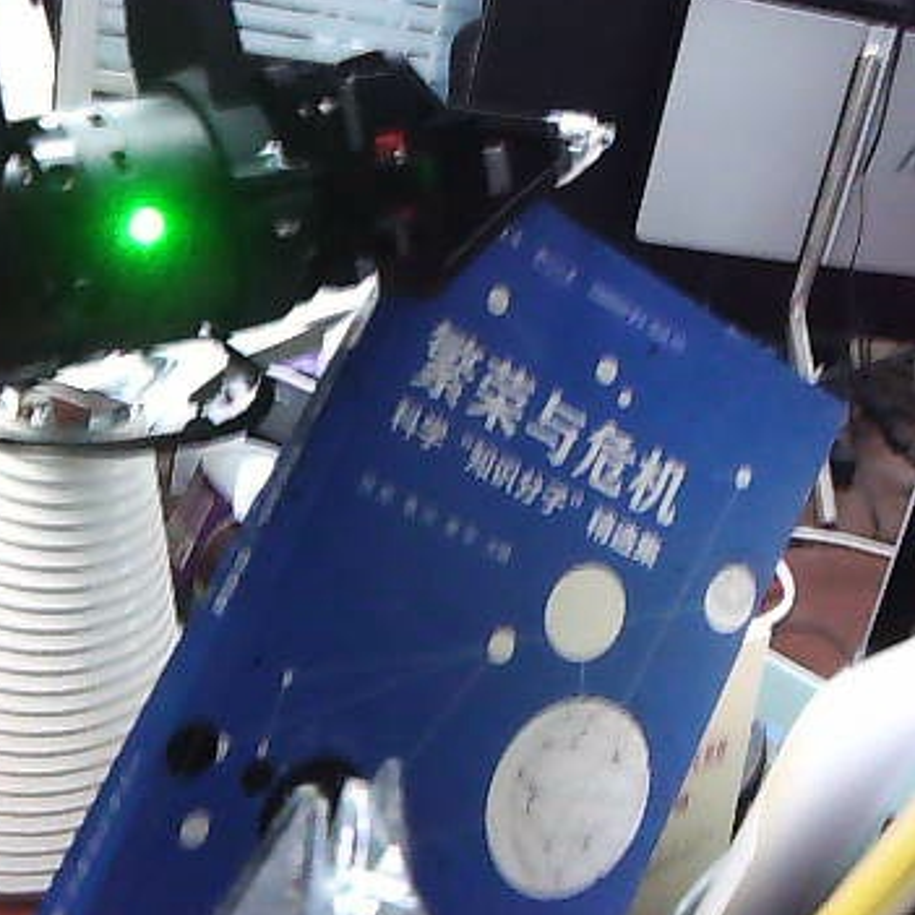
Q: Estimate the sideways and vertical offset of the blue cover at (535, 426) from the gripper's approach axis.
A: Right by 3.3 centimetres, then down by 10.7 centimetres.
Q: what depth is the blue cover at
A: 32.9 centimetres.
